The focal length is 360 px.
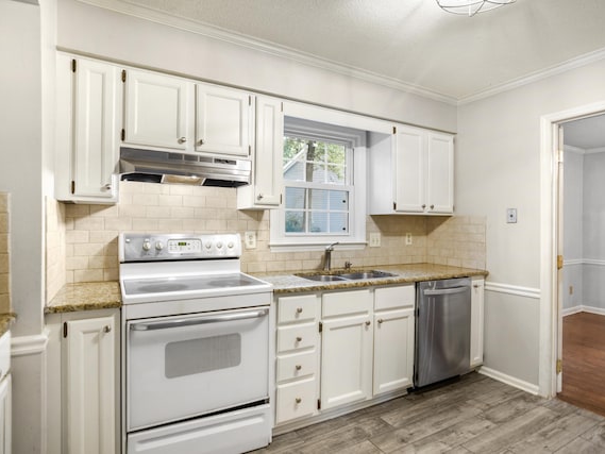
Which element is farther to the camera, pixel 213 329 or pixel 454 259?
pixel 454 259

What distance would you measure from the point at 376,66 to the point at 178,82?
1453 millimetres

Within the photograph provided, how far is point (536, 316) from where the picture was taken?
9.06ft

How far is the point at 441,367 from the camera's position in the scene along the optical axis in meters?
2.79

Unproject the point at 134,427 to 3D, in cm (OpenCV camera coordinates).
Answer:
(-81, 97, 174)

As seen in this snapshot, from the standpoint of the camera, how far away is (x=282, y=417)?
2130mm

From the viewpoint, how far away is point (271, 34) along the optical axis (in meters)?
2.27

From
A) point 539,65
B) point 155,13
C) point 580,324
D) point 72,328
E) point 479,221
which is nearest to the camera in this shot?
point 72,328

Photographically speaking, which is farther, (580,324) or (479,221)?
(580,324)

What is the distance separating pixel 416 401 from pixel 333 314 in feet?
3.27

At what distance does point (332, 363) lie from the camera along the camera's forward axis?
7.61 ft

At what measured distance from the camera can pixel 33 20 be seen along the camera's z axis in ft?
5.05

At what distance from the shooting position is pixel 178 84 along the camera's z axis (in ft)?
7.07

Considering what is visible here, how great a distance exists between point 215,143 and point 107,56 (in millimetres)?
718

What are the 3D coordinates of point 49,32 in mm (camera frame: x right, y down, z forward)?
(-1210, -931, 1727)

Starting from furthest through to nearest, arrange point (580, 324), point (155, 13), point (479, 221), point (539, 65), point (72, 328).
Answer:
point (580, 324)
point (479, 221)
point (539, 65)
point (155, 13)
point (72, 328)

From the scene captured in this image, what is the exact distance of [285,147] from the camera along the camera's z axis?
9.74ft

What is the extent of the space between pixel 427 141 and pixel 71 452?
3.23 m

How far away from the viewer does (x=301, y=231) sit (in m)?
3.01

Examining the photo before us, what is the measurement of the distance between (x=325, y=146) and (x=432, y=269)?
1.43 meters

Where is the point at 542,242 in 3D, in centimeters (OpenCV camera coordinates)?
(183, 12, 272)

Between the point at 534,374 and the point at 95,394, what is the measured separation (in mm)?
2974

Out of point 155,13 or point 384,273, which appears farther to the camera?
point 384,273
